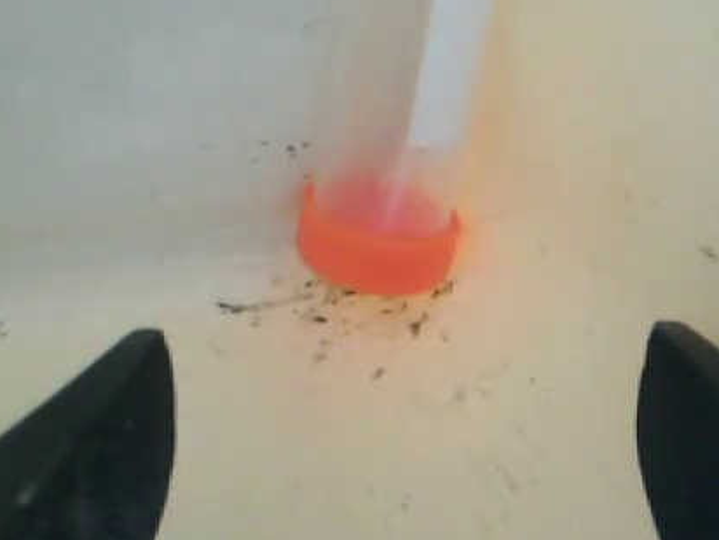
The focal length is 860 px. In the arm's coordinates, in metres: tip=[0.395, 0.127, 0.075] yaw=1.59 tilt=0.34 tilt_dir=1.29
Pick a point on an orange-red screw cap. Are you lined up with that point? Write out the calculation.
Orange-red screw cap: at (374, 240)
Spot straight below the gripper: (294, 157)
Offset right in the image ≈ 0.018 m
Offset up in the image ≈ -0.022 m
Image right, in the arm's axes = (cos(yaw), sin(yaw)) = (cos(1.59), sin(1.59)) = (-0.019, 1.000)
Image up, in the arm's axes = (-sin(yaw), cos(yaw)) = (-1.000, -0.019)
Move = offset right × image right + offset up × image up = 0.018 × (-0.019, 1.000) + (-0.022) × (-1.000, -0.019) = (0.022, 0.018) m
Goal = tip + move = (0.395, 0.127) + (0.022, 0.018) = (0.417, 0.145) m
Distance to move = √(0.022² + 0.018²) = 0.028 m
Lined up (within 0.02 m)? 0.028 ≥ 0.02, so no
